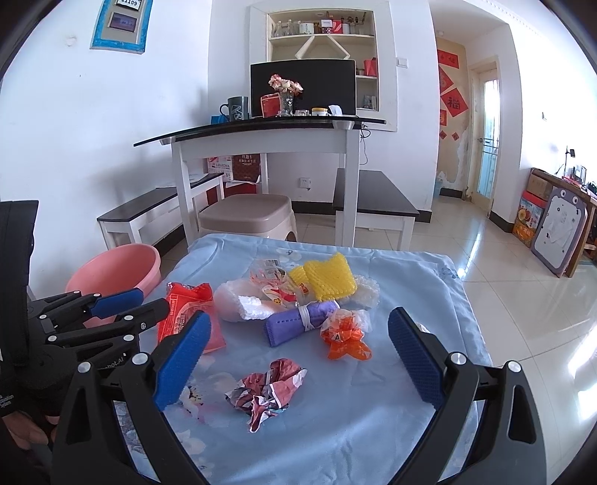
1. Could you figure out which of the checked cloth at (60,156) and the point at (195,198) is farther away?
can't see any checked cloth
